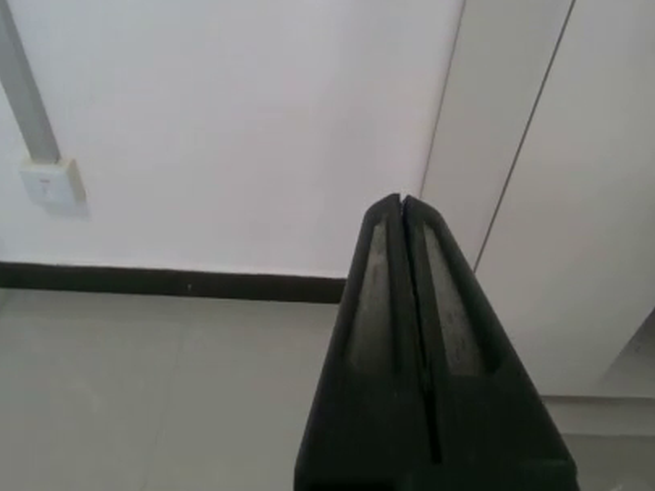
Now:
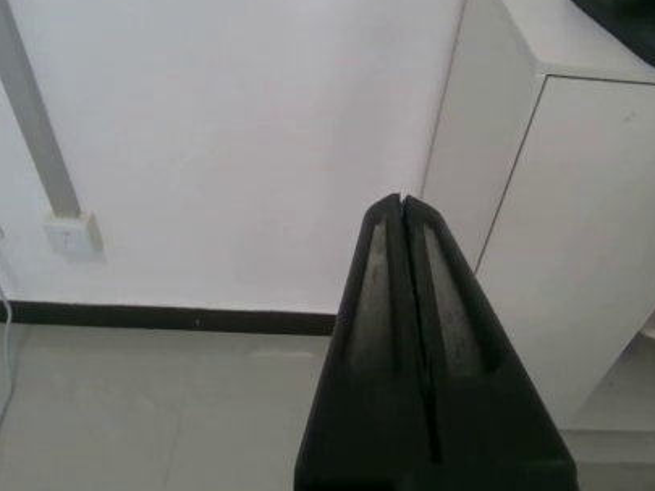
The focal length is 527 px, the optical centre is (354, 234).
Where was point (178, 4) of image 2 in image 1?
out of view
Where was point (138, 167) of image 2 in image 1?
[122, 103]
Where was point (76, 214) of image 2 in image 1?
[56, 159]
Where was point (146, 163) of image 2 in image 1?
[131, 99]
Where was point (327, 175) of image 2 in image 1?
[331, 114]
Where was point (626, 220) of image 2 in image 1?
out of view
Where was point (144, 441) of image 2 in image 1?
[130, 412]
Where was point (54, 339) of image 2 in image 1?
[33, 305]
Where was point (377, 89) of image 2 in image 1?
[387, 11]
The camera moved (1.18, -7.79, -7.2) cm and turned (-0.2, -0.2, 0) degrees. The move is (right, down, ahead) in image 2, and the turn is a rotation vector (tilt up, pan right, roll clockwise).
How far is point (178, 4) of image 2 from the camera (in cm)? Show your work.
In image 1: out of view, so can't triangulate
Depth by eye: about 62.6 cm
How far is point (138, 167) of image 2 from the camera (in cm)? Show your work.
In image 1: (122, 103)
Lens distortion: small
Corrected for the turn = (122, 103) rotated by (0.2, 0.2, 0) degrees = (124, 101)
Parallax in y = 101 - 167 = -66 px
Pixels from centre = 101 - 234 = -133 px
Depth = (focal length * move down - pixels from centre * move ahead) / parallax = (527 * (-7.79) - (-133) * (-7.2)) / (-66) = (-4105.33 - 957.6) / (-66) = -5062.93 / (-66) = 76.7 cm
